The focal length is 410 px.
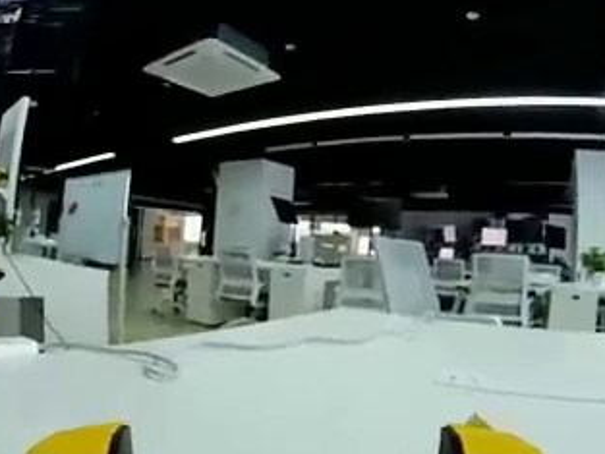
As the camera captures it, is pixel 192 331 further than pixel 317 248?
No

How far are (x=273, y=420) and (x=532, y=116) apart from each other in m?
4.997

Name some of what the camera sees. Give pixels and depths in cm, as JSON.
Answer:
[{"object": "table", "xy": [306, 414], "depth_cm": 40.7}]

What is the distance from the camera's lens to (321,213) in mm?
5143

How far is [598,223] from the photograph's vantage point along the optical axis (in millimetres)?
4364

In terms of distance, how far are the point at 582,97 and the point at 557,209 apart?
6.286 ft

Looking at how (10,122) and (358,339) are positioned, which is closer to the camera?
(358,339)

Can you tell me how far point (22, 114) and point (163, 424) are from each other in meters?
3.596

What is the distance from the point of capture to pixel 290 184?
5.306 m

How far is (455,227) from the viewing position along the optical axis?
4925 millimetres

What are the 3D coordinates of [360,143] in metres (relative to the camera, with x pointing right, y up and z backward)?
(0.755, 1.081, -5.186)

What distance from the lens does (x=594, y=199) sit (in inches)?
174.05

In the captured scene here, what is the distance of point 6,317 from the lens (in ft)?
5.549

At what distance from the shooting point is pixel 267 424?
1.221ft

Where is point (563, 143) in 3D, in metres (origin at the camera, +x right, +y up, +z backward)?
(3.515, 1.151, -4.595)

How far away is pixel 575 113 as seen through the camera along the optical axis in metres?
3.908

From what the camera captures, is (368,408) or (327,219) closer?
(368,408)

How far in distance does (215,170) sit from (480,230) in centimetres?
346.7
